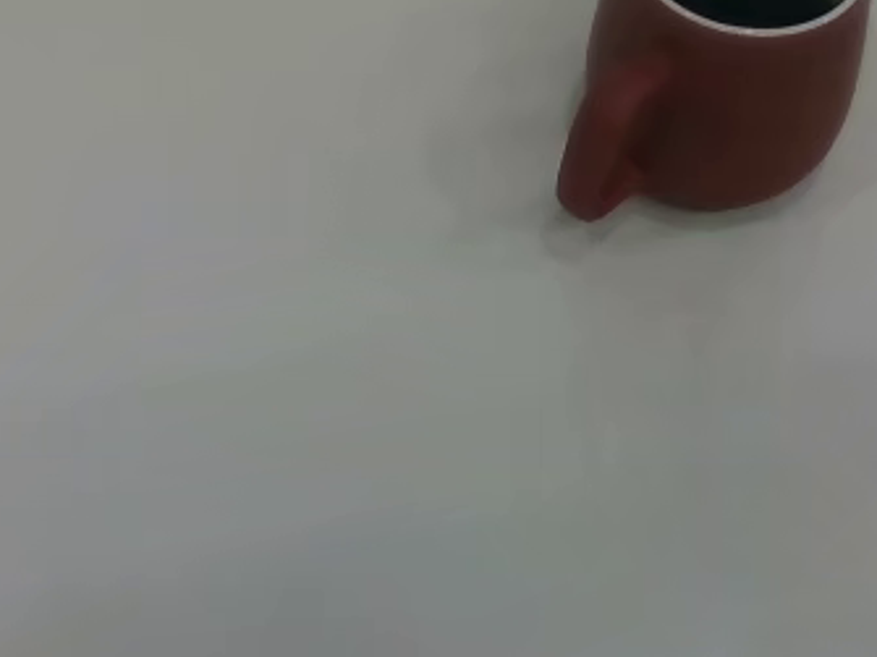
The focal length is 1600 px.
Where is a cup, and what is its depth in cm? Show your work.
Pixel: (713, 111)
Endpoints: (587, 61), (859, 61)
Size in pixels = 859 - 587 = 272 px
Actual size ~ 8.9 cm
Distance = focal length * actual size / size in pixels = 1600 * 8.9 / 272 = 52.4 cm
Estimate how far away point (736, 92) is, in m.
0.510
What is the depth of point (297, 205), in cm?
57.7
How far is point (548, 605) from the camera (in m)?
0.513
